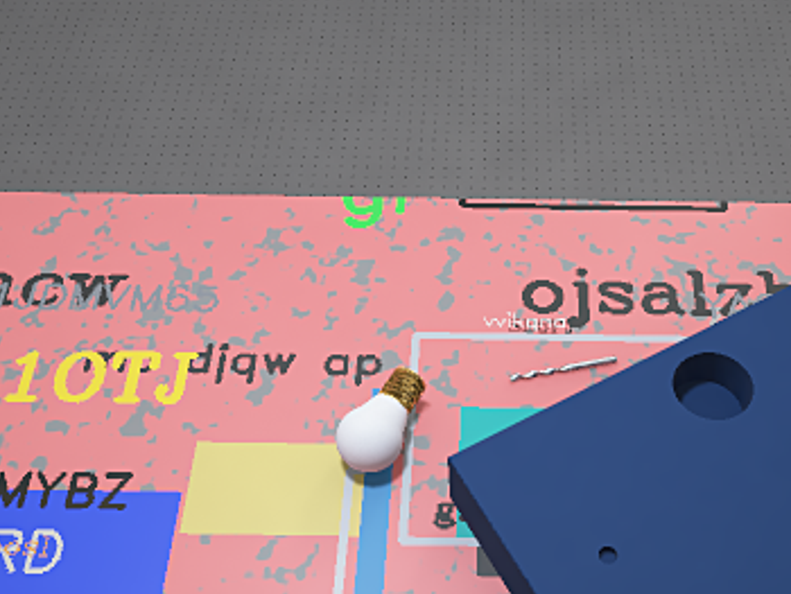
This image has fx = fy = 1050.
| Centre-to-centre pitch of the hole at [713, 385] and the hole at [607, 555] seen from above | 3.6 inches |
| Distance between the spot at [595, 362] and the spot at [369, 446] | 4.6 inches |
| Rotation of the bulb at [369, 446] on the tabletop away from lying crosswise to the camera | 59° |
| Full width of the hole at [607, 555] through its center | 0.3 inches |
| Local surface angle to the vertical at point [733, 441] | 90° |
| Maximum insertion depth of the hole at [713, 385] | 0.9 inches |
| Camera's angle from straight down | 38° |
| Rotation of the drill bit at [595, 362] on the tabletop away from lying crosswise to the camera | 10° |
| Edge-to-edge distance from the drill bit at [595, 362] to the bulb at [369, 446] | 1.6 inches |
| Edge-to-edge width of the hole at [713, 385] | 1.3 inches |
